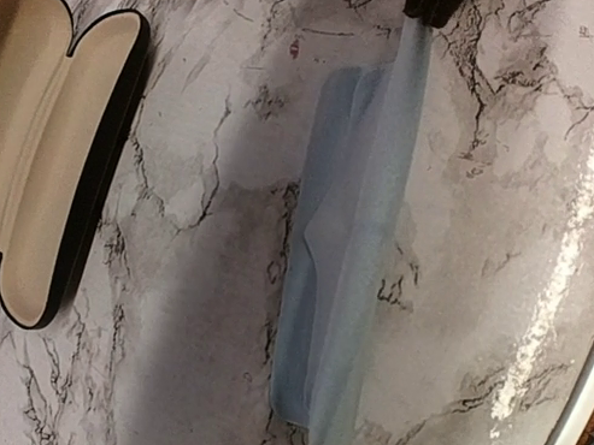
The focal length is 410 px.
true distance the blue cloth at pixel (354,248) to the open case at pixel (23,149): 17.4 centimetres
the blue cloth width, estimated: 3.4 centimetres
